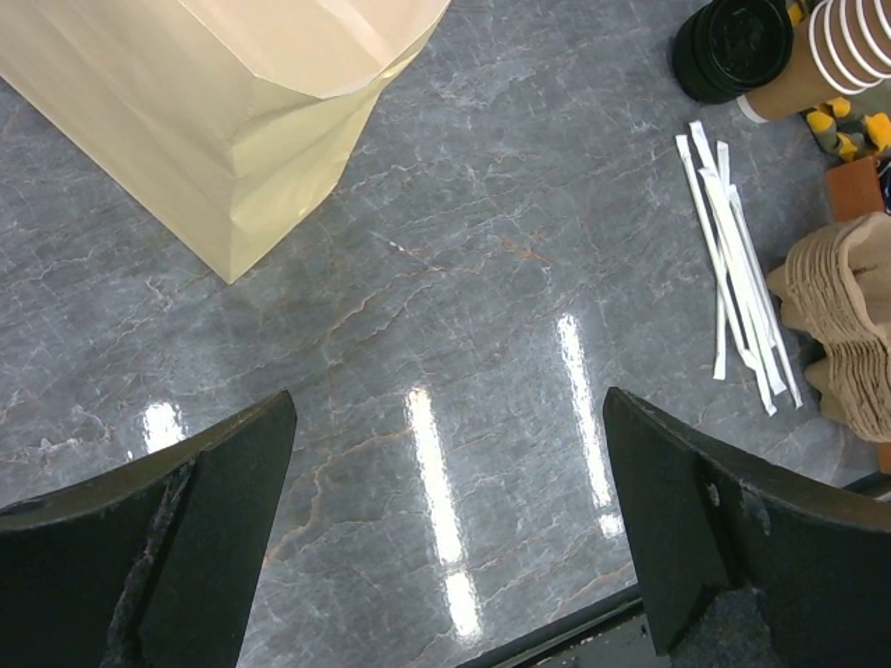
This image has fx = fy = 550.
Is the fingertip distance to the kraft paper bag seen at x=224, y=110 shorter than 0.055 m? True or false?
false
